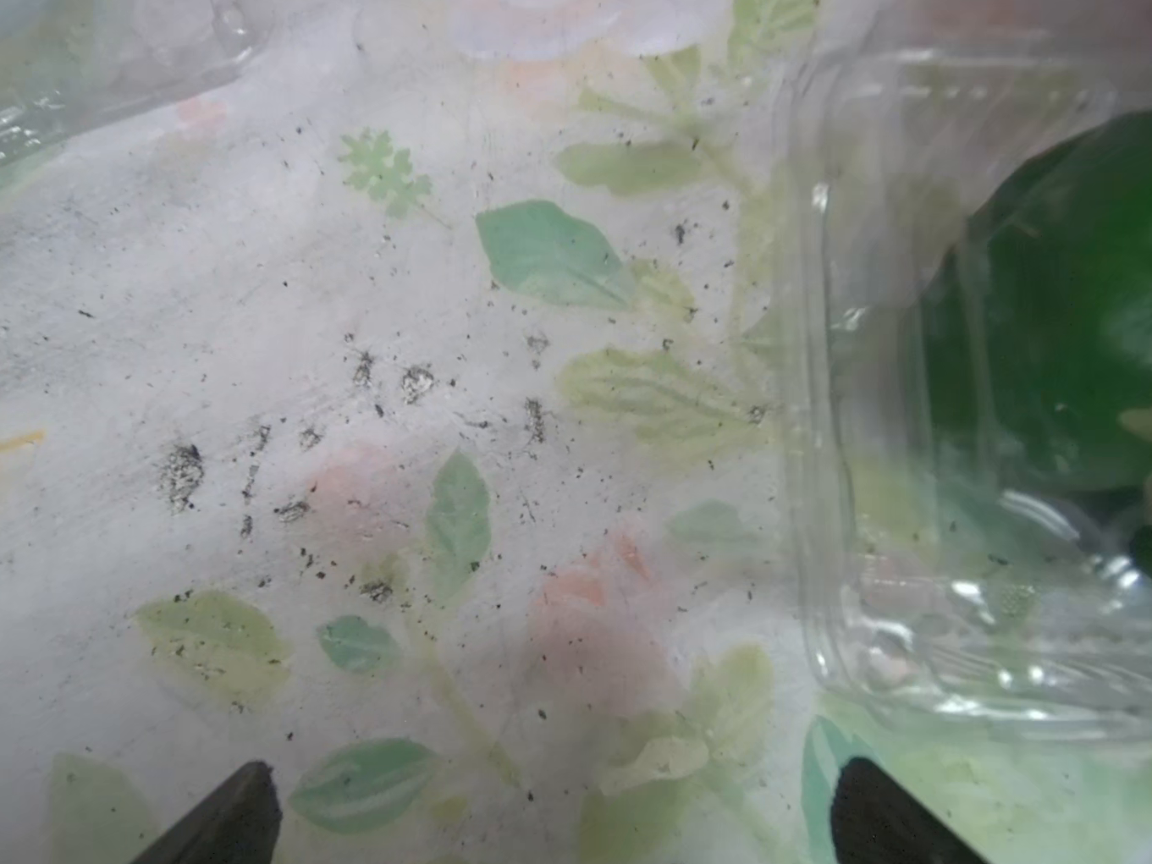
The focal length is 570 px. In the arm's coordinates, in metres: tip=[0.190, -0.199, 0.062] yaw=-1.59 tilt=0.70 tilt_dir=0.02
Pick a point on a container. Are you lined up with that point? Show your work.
Container: pixel (956, 485)
Where the gripper would land if lowered straight down: (570, 736)
Gap right in the picture ≈ 0.105 m
Gap up in the picture ≈ 0.059 m
Picture right, in the arm's axes = (cos(yaw), sin(yaw)) = (cos(-1.59), sin(-1.59)) = (-0.019, -1.000)
Picture up, in the arm's axes = (-sin(yaw), cos(yaw)) = (1.000, -0.019)
Move = gap right × picture right + gap up × picture up = 0.105 × (-0.019, -1.000) + 0.059 × (1.000, -0.019) = (0.057, -0.106) m
Goal = tip + move = (0.190, -0.199) + (0.057, -0.106) = (0.247, -0.305) m
Distance to move = √(0.057² + (-0.106)²) = 0.120 m
Lined up (within 0.02 m)? 0.120 ≥ 0.02, so no
